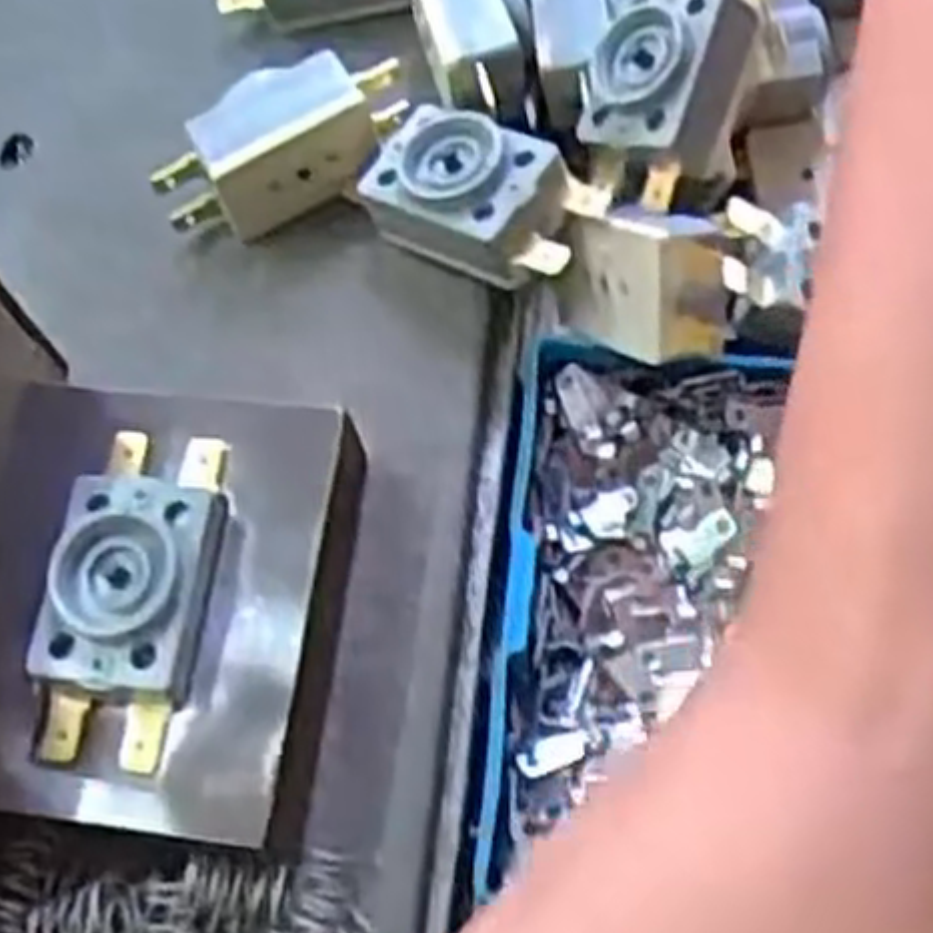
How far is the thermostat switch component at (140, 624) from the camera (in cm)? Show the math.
Edges: (140, 430), (68, 766)
Real size ≈ 6.1 cm
Size in pixels = √((140 - 68)² + (766 - 430)²) = 344 px
Focal length ≈ 1450 px
Depth = focal length × real size / size in pixels = 1450 × 6.1 / 344 = 25.7 cm
